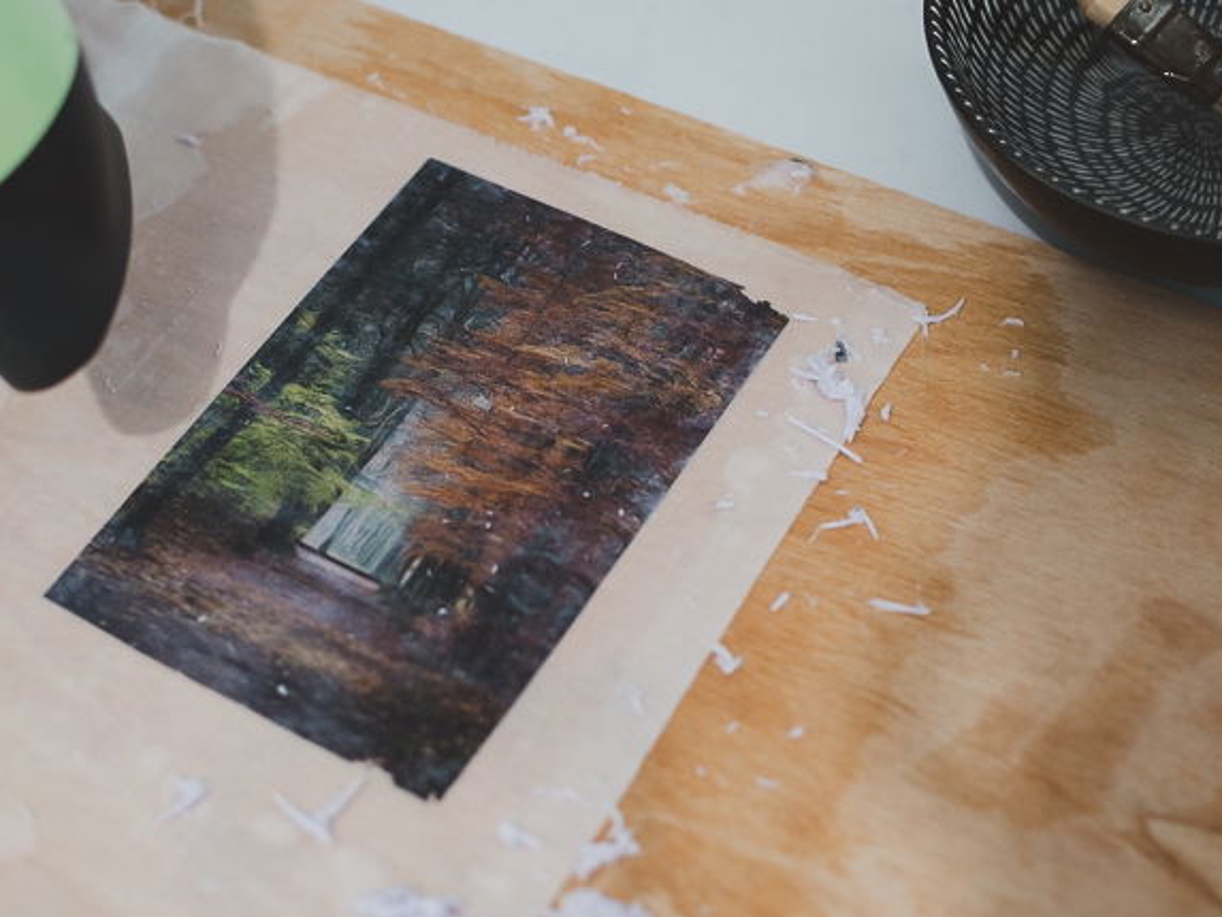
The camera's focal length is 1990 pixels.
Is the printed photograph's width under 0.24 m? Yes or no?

yes

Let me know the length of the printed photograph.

0.146 m

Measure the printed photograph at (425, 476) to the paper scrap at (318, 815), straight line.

0.084 m

